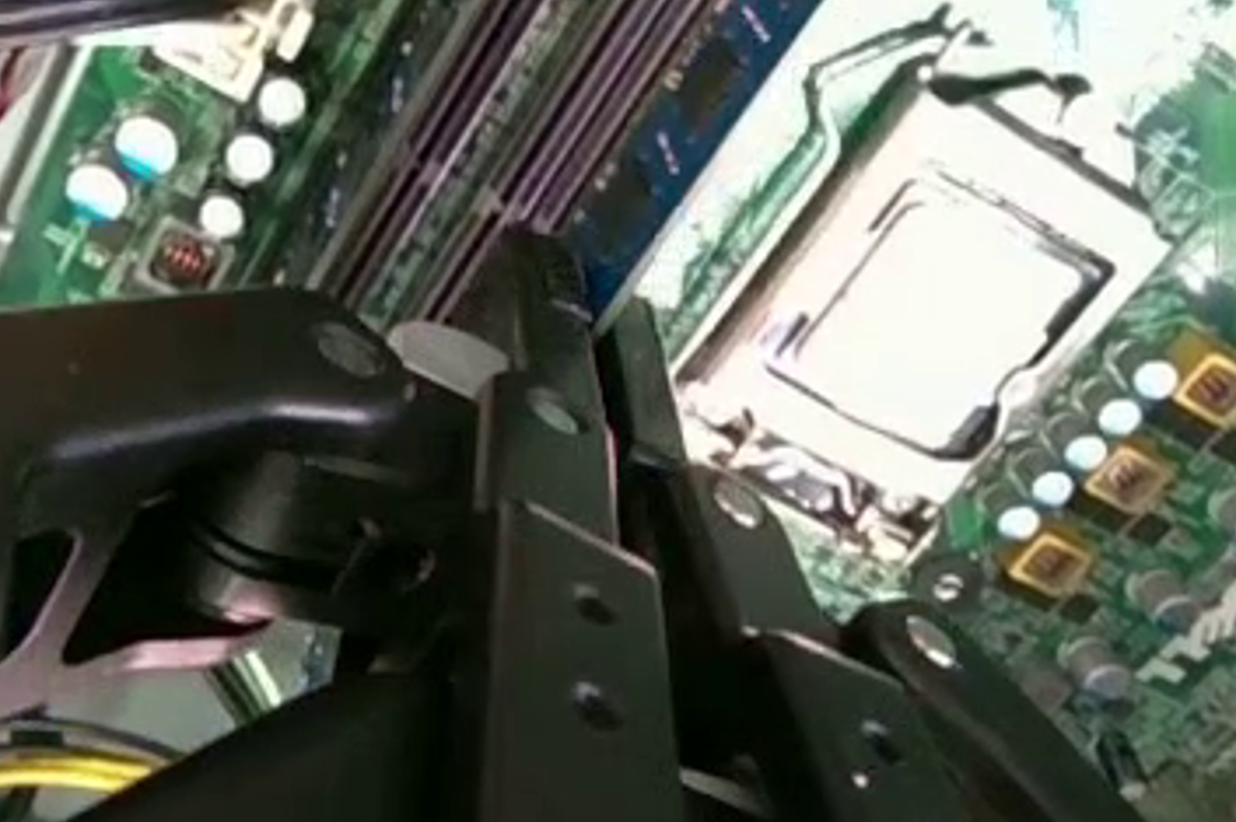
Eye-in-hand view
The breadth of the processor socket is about 2.1 inches.
